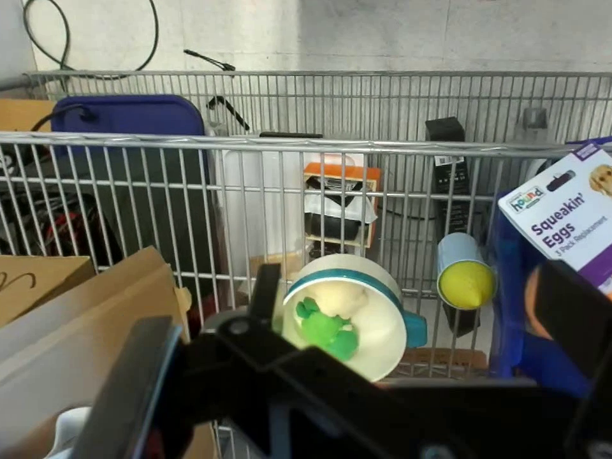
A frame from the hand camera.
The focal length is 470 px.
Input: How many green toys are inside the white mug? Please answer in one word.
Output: One
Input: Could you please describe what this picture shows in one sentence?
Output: A dark gripper reaches over a wire shelf or basket area holding a white mug with a teal rim and a green toy inside, a light blue and yellow cup-like object, cardboard boxes, and a package labelled "Squeakin' Eggs".
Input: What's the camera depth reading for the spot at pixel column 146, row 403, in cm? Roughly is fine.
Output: 9
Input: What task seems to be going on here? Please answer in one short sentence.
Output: The gripper seems to be picking up or placing items around a white mug with a green toy in it.
